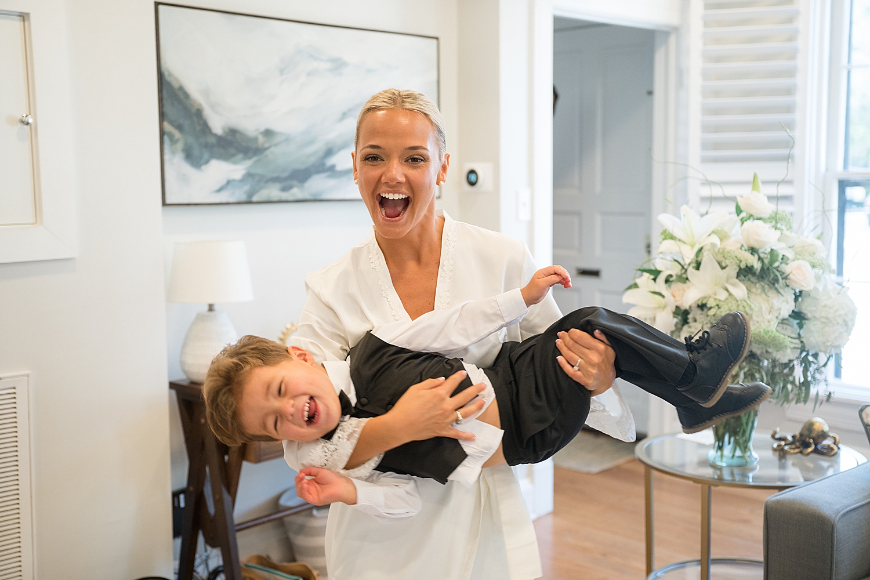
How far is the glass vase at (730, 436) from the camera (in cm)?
250.8
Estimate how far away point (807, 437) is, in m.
2.658
